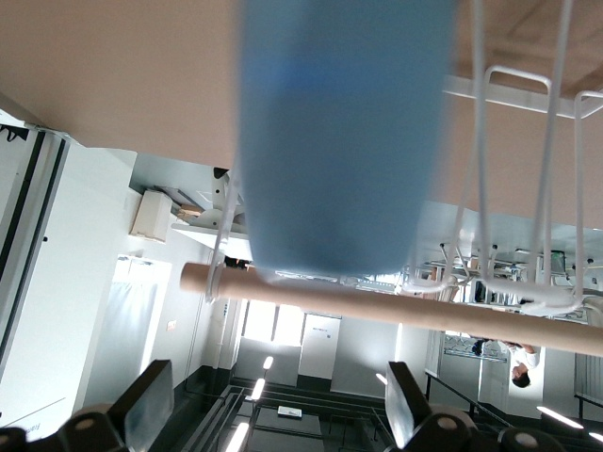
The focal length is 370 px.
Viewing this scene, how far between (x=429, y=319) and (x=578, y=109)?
0.204 m

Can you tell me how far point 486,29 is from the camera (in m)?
0.206

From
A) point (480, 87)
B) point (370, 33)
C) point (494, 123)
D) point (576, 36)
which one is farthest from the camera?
point (494, 123)

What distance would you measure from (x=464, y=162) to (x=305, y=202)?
33.1cm

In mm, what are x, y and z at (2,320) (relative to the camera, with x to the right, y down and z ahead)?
(-432, 130, 519)

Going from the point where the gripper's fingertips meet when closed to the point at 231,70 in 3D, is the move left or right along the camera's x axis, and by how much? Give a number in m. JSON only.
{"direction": "left", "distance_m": 0.047}

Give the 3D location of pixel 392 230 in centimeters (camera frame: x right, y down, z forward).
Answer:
(2.7, 0.0, 11.0)

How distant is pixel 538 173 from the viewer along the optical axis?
1.290 ft

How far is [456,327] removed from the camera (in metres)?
0.163

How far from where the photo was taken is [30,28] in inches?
10.81

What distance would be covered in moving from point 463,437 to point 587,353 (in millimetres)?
112

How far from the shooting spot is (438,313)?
0.162 meters

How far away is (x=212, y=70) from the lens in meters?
0.291

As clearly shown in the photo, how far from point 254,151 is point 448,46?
0.062m

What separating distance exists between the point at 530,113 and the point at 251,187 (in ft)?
0.883

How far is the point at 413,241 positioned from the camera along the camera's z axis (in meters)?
0.111

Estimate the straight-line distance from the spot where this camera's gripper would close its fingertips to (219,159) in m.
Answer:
0.396

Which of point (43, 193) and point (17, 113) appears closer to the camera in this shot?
point (17, 113)

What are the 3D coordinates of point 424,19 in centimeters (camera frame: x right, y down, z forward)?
(3.3, -5.7, 9.9)

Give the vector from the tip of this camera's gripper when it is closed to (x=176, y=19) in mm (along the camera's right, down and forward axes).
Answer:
(-74, -201, 74)

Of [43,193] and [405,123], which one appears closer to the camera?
[405,123]

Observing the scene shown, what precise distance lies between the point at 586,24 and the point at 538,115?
9.6cm

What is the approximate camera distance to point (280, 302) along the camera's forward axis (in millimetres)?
162

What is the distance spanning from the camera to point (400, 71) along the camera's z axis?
10.0 centimetres

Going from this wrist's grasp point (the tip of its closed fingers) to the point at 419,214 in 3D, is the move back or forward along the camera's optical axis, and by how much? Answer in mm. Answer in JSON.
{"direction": "back", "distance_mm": 56}

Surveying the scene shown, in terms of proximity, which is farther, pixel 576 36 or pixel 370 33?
pixel 576 36

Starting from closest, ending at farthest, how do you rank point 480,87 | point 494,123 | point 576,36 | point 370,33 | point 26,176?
point 370,33 < point 576,36 < point 480,87 < point 494,123 < point 26,176
